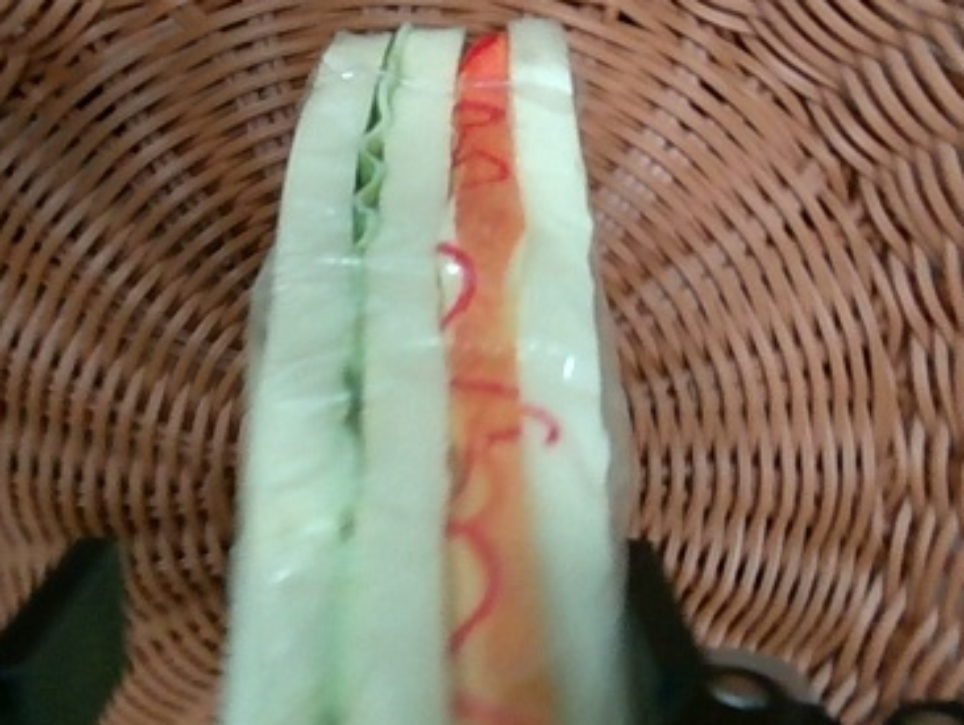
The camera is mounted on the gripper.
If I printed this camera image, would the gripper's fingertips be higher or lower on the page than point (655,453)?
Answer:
The gripper's fingertips are lower in the camera image.
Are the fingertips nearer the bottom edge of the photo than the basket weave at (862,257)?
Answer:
Yes.
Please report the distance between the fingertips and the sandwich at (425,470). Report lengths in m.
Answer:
My estimate: 0.033 meters.
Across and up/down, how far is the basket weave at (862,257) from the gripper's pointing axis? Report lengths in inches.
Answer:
It's 3.9 inches to the right and 1.6 inches up.
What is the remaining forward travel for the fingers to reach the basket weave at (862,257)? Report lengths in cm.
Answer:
5.9 centimeters in the pointing direction.
